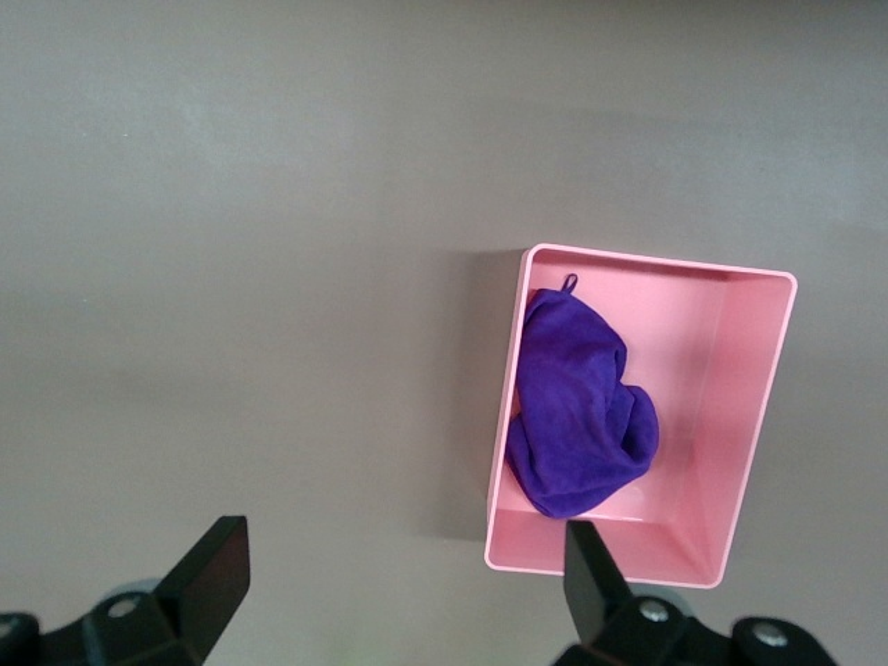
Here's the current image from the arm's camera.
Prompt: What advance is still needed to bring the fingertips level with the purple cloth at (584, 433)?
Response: approximately 39.4 cm

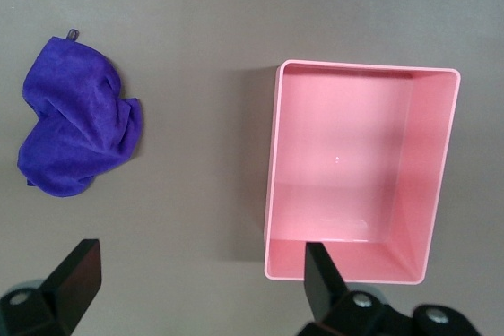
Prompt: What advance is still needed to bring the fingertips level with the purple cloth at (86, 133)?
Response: approximately 37.5 cm

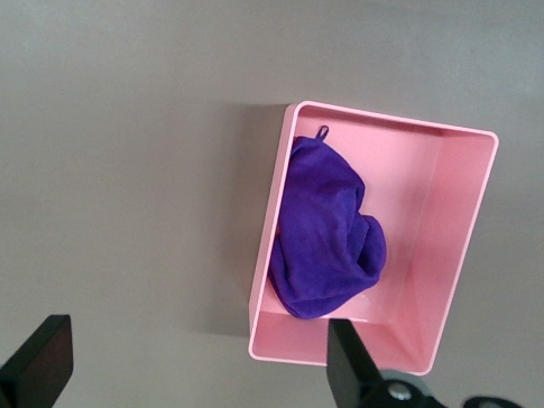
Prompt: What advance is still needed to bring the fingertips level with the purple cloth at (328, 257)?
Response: approximately 40.6 cm

